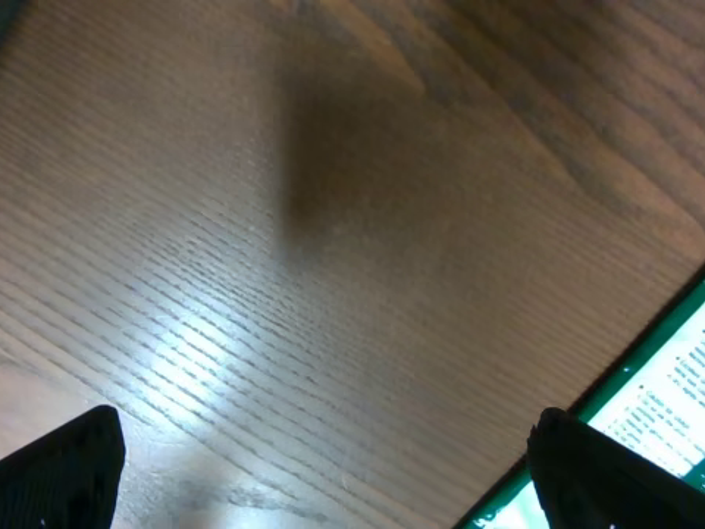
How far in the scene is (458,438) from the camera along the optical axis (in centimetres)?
21.1

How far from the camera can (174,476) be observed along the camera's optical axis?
205 mm

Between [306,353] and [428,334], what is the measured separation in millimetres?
52

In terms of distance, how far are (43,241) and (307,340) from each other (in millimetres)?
114

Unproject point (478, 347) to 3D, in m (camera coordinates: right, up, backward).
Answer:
(0.053, -0.035, -0.205)

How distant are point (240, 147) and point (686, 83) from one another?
0.178 metres

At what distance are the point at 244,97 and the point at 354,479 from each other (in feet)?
0.551

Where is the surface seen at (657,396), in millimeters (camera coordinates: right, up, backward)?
(127, -55, -205)

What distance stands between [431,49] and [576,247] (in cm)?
9.9

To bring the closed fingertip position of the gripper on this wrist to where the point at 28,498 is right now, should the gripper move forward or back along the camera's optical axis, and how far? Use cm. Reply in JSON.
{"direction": "back", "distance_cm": 3.1}

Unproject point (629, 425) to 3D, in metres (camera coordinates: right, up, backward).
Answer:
(0.117, -0.068, -0.207)

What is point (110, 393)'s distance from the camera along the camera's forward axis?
197mm

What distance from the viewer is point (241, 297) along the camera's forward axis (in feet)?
0.636

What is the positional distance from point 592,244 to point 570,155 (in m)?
0.038

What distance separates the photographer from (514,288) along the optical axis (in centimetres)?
20.2

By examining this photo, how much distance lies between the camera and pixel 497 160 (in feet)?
0.633

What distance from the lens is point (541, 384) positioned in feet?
0.689

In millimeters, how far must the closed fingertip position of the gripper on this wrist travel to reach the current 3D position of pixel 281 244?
108

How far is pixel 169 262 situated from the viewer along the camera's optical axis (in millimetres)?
189

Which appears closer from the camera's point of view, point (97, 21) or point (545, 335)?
point (97, 21)

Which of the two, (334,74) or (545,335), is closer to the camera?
(334,74)

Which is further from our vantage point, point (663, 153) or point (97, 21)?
point (663, 153)

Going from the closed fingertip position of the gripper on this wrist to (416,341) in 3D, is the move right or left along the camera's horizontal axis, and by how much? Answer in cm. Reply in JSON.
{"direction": "right", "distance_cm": 3.3}

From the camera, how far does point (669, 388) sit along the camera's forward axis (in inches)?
8.07

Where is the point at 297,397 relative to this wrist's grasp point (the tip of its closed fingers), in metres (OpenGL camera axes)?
(-0.017, -0.023, -0.108)
